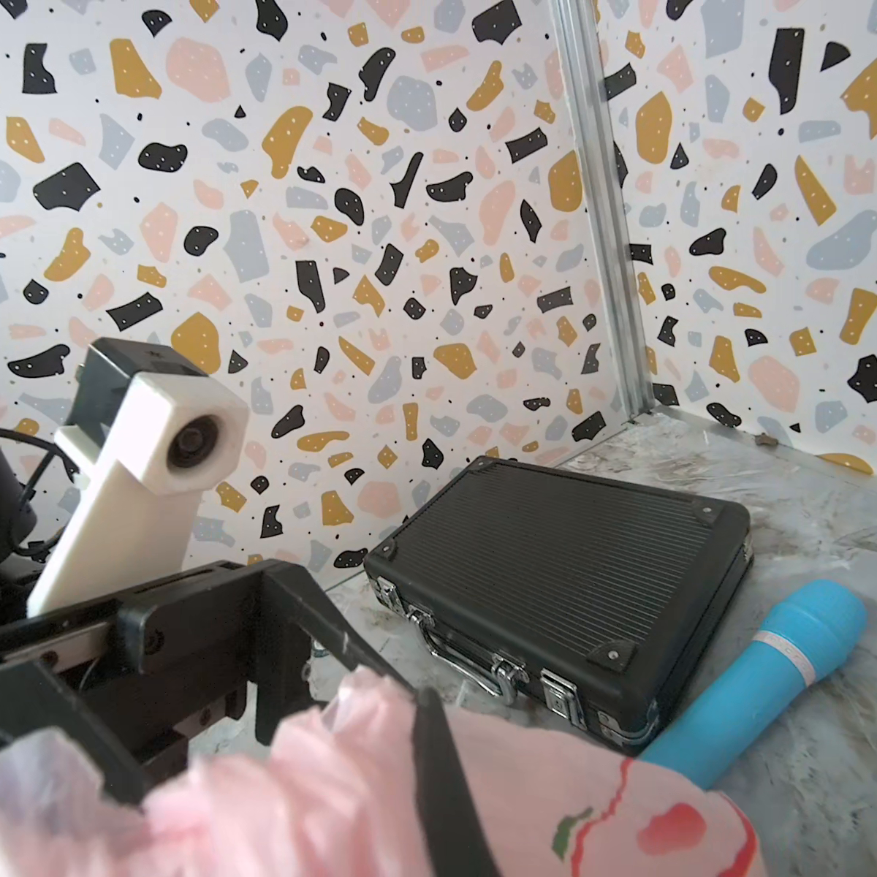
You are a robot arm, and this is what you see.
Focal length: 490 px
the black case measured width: 289 mm.
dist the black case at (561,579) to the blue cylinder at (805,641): 155 mm.
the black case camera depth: 395 mm.
